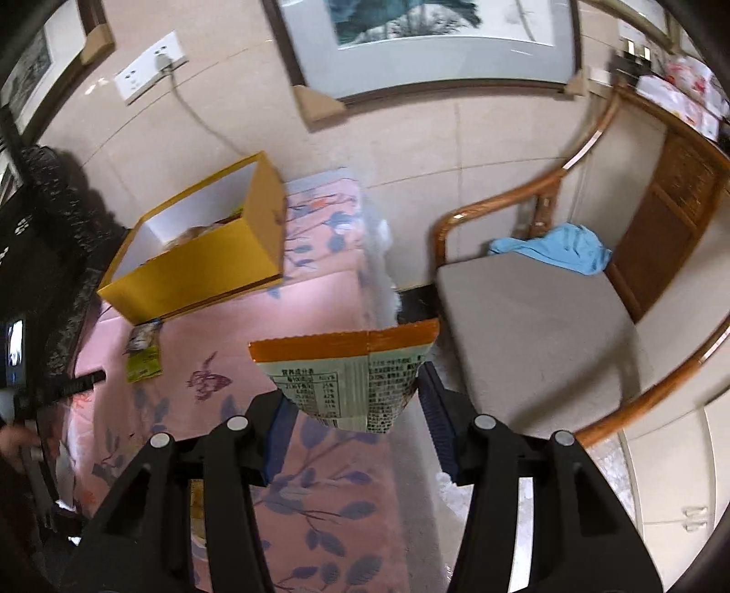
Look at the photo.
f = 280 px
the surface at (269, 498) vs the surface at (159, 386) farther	the surface at (159, 386)
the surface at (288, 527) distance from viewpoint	7.6 inches
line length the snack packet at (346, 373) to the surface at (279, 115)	22.0 inches
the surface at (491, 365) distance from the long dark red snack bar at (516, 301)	no long dark red snack bar in this image
